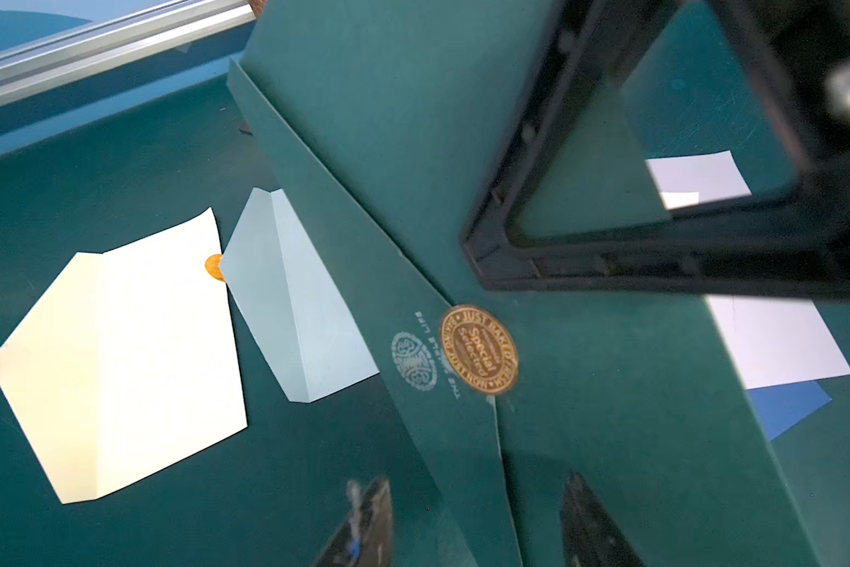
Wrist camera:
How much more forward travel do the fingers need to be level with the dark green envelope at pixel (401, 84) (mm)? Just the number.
48
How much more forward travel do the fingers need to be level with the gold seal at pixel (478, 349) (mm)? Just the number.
27
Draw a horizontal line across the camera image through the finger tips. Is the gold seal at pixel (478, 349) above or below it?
above
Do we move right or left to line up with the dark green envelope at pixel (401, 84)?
left
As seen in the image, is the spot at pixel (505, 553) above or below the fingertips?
below
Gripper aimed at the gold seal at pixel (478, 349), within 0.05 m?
yes
